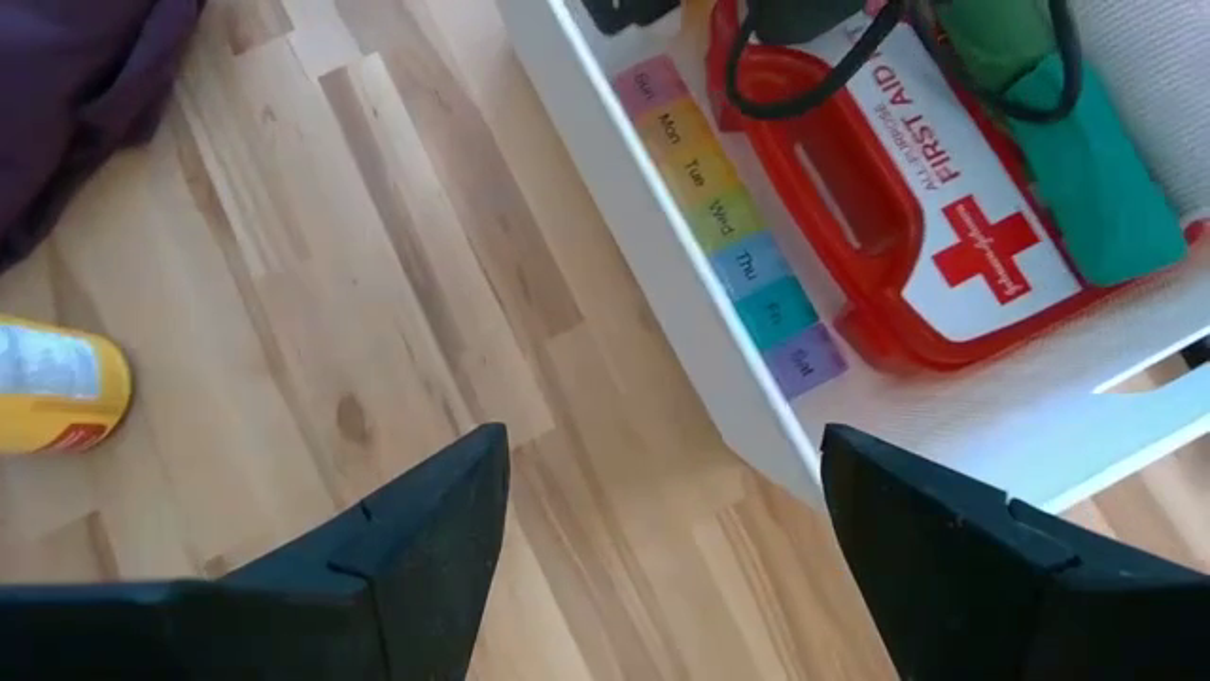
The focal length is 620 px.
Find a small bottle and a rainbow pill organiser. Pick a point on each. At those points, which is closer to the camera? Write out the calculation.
Small bottle: at (65, 369), depth ≈ 32.5 cm
Rainbow pill organiser: at (779, 314), depth ≈ 36.1 cm
Comparison: 32.5 < 36.1
Closer: small bottle
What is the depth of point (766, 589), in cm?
35.7
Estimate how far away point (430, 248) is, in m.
0.393
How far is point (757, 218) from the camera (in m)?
0.368
